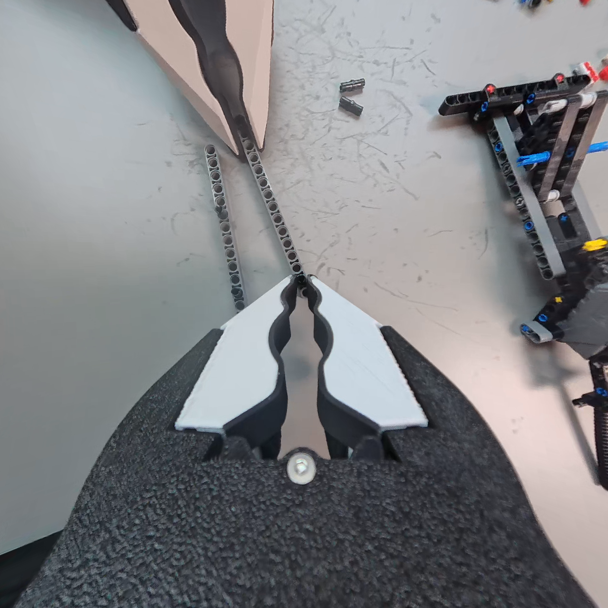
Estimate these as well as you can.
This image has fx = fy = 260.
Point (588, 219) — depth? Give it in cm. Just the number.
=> 15.7
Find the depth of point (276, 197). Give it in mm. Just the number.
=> 164
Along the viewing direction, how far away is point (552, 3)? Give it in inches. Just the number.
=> 7.2
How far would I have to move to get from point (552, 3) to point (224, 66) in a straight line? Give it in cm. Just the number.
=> 23.8
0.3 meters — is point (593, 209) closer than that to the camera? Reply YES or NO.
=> YES
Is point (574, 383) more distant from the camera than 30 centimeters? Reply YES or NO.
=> NO
